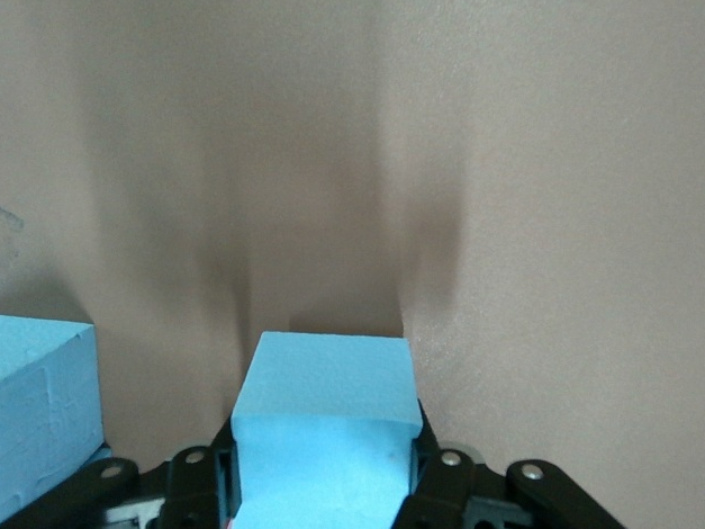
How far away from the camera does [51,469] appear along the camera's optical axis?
168 mm

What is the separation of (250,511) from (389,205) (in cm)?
11.4

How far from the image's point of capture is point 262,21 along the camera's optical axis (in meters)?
0.16

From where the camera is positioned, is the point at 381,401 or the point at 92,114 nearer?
the point at 381,401

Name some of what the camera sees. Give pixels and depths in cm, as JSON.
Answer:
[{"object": "light blue block", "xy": [41, 412], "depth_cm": 16.1}]

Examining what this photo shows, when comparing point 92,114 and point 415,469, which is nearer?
point 415,469

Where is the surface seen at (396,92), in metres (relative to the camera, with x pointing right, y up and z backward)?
(0.016, 0.063, -0.159)

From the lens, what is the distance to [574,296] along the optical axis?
17.5cm

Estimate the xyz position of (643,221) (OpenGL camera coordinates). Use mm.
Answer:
(113, 17, -167)

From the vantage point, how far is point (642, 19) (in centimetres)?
15.0

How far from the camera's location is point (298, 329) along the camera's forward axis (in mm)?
184

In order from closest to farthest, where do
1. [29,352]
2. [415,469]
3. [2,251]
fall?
[415,469] → [29,352] → [2,251]

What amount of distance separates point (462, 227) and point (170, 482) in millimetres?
128

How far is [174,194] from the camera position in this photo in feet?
0.56

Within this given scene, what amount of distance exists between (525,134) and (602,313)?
8.0cm

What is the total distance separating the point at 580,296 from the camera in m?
0.17

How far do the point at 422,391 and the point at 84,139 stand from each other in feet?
0.56

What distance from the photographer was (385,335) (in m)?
0.18
